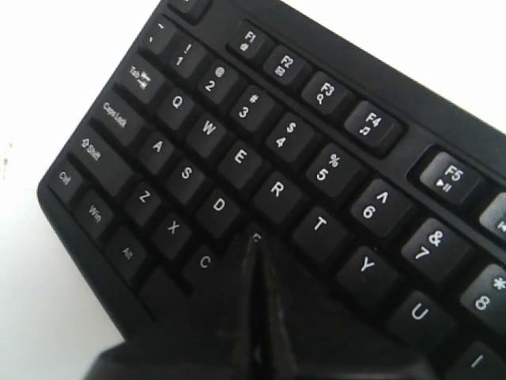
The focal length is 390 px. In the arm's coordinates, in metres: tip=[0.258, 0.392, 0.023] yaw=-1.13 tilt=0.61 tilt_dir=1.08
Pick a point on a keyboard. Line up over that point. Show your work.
Keyboard: pixel (239, 118)
Going straight down, the gripper lands at: (272, 278)
Error right in the image ≈ -0.014 m
Error up in the image ≈ 0.057 m
Image right, in the arm's axes = (cos(yaw), sin(yaw)) = (cos(-1.13), sin(-1.13)) = (0.427, -0.904)
Image up, in the arm's axes = (-sin(yaw), cos(yaw)) = (0.904, 0.427)
Move = error right * image right + error up * image up = -0.014 * (0.427, -0.904) + 0.057 * (0.904, 0.427) = (0.046, 0.037) m
Target = tip + move = (0.258, 0.392) + (0.046, 0.037) = (0.304, 0.429) m
Distance to move = sqrt(0.046^2 + 0.037^2) = 0.059 m
Lined up already (within 0.02 m)? 0.059 >= 0.02, so no
